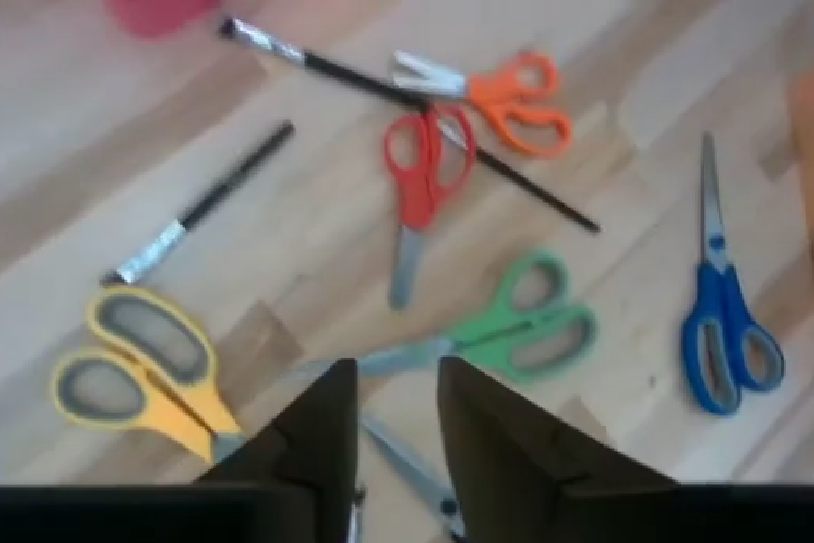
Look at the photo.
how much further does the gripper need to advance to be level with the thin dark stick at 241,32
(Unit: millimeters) That'd be 221 millimeters.
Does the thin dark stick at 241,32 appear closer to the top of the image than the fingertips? Yes.
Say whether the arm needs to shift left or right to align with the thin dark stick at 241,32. That's left.
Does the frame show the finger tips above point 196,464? Yes.
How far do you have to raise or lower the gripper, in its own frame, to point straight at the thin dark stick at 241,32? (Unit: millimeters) It's 94 millimeters up.
